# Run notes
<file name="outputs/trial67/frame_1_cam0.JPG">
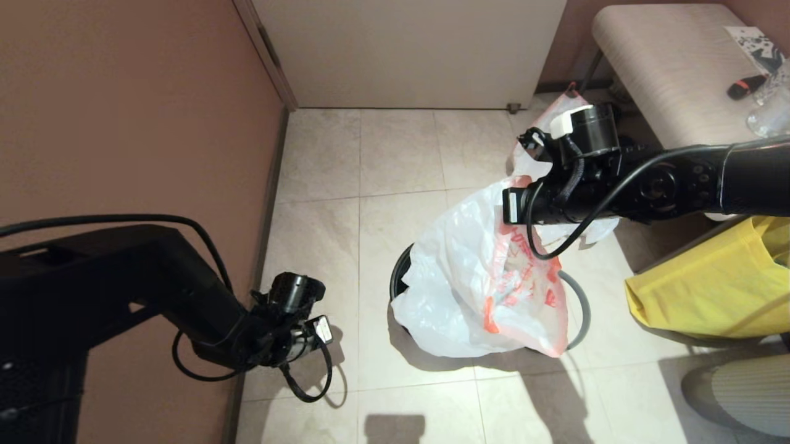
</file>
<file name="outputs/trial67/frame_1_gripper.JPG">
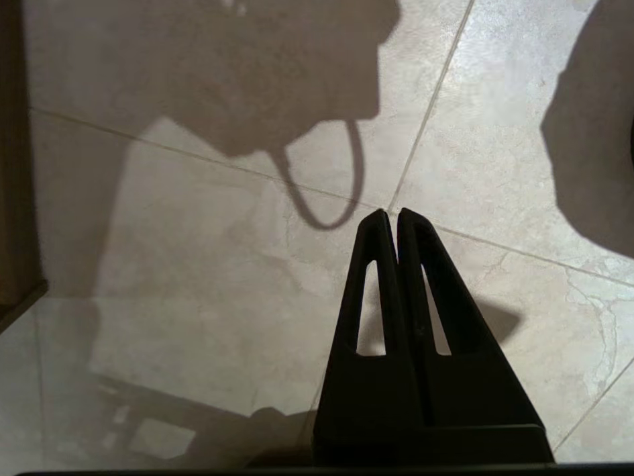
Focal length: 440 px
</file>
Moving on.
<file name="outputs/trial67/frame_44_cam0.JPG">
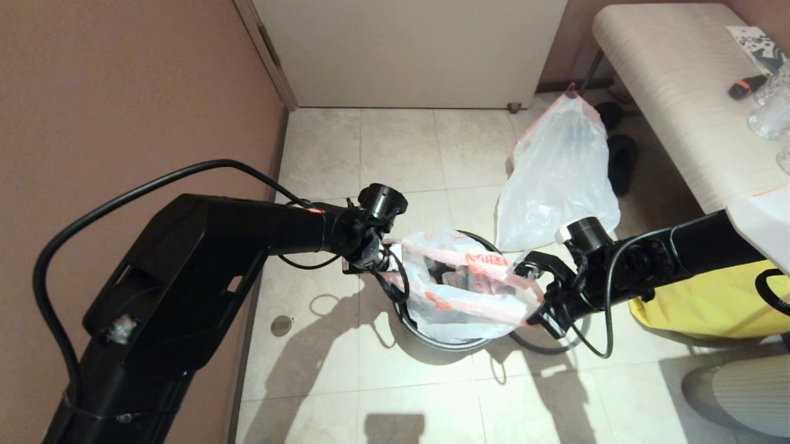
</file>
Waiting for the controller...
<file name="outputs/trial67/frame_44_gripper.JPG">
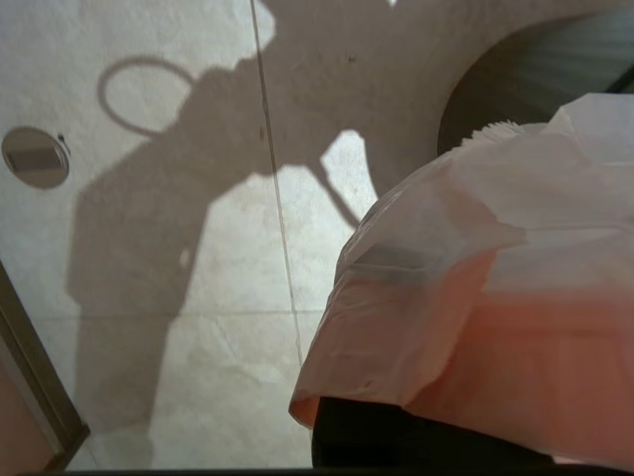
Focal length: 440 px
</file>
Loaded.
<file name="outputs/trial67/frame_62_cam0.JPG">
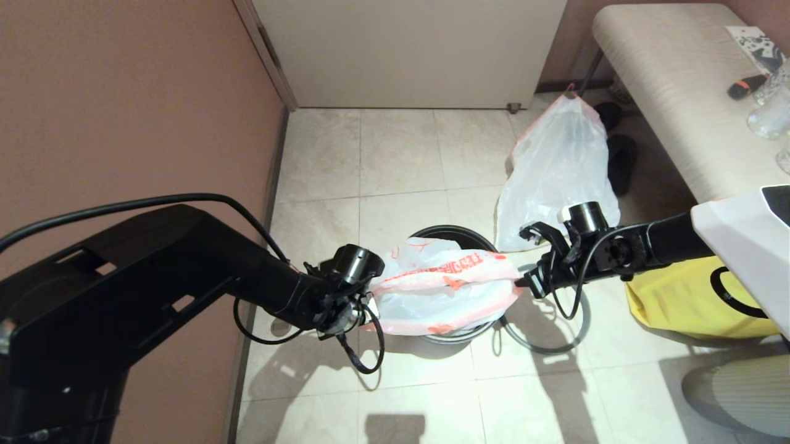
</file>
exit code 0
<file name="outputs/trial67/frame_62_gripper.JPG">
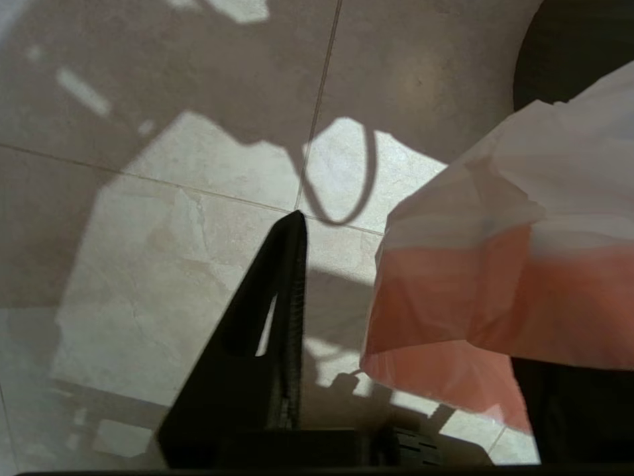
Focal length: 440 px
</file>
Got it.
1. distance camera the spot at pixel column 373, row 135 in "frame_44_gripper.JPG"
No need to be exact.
38 cm.
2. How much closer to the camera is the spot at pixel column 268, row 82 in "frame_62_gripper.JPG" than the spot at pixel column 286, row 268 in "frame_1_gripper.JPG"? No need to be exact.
6 cm.
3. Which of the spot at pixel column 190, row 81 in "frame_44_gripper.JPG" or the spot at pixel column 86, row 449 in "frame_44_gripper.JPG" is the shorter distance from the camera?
The spot at pixel column 190, row 81 in "frame_44_gripper.JPG".
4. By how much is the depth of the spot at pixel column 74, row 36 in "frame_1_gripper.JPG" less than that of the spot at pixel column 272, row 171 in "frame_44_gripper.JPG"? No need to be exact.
7 cm.
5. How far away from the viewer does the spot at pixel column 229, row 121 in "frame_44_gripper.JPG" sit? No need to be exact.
39 cm.
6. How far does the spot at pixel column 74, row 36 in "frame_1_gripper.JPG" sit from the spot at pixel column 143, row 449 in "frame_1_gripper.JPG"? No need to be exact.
47 cm.
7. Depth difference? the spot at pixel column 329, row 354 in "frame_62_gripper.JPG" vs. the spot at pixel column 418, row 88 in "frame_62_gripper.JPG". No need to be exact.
14 cm.
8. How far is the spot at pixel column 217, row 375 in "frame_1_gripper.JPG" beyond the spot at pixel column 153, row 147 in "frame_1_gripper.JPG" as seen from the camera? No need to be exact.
12 cm.
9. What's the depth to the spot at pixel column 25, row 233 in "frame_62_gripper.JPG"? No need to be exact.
44 cm.
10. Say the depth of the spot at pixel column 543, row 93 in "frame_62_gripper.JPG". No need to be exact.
32 cm.
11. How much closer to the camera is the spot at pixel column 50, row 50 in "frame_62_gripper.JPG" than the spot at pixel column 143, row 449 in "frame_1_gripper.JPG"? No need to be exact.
20 cm.
